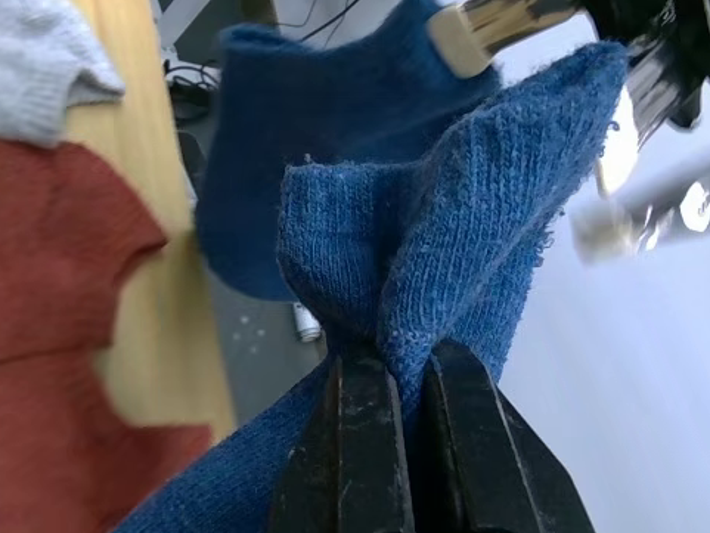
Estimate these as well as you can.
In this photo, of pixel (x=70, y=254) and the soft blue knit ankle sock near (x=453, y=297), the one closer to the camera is the soft blue knit ankle sock near (x=453, y=297).
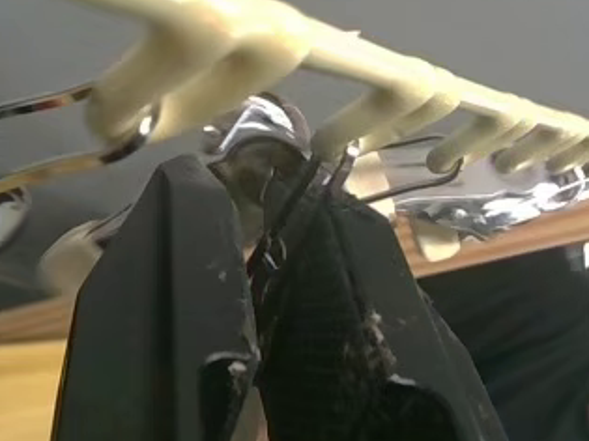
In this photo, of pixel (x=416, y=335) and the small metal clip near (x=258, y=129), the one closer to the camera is pixel (x=416, y=335).
